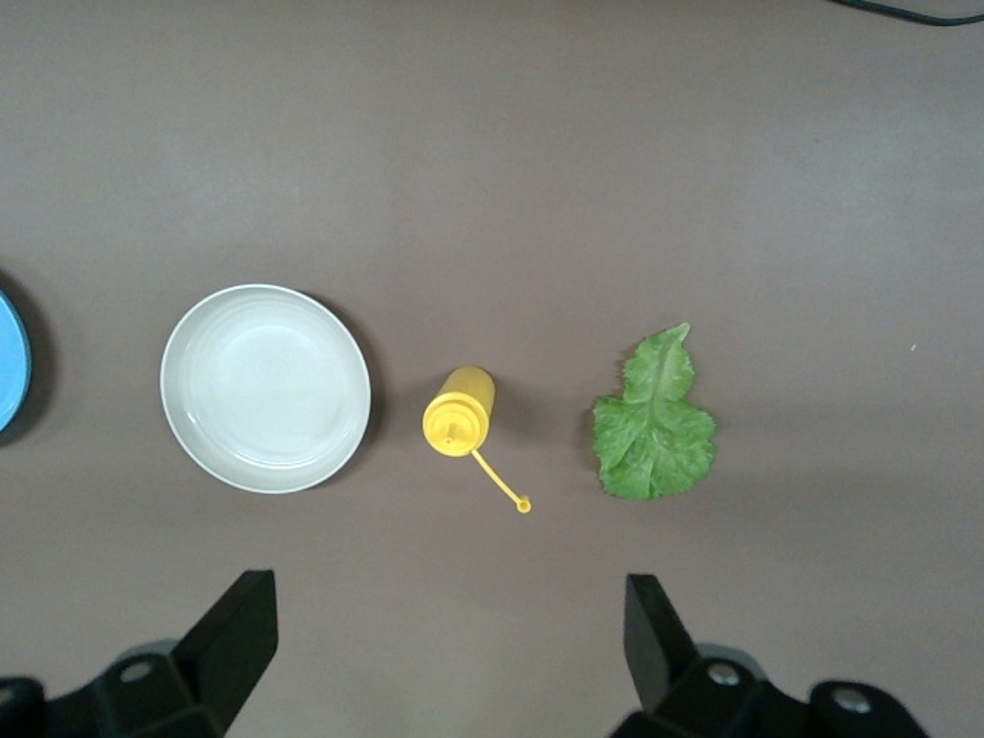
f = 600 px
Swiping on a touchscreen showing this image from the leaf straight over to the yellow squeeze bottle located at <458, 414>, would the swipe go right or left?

Left.

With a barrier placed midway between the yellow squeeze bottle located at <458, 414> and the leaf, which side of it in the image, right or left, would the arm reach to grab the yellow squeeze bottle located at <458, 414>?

Left.

